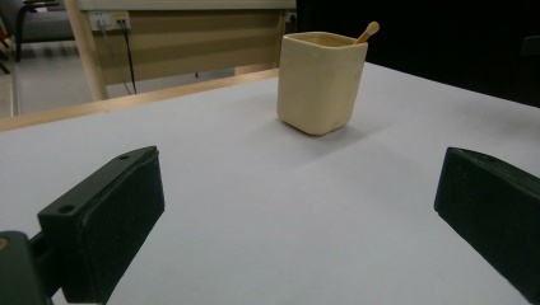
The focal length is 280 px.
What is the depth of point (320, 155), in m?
0.32
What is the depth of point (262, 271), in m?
0.19
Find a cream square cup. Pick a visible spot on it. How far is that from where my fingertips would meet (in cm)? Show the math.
Where the fingertips would meet: at (294, 157), depth ~ 11.2 cm
Cream square cup: at (321, 59), depth ~ 29.8 cm
Forward = object depth - fingertip depth = 29.8 - 11.2 = 18.6 cm
Right of the fingertips ~ 4.6 cm
Down from the fingertips ~ -10.3 cm
Straight-line distance = sqrt(forward**2 + right**2 + down**2) = sqrt(18.6**2 + 4.6**2 + (-10.3)**2) = 21.8 cm
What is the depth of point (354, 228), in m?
0.23
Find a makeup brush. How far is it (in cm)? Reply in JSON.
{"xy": [362, 37], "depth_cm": 33.0}
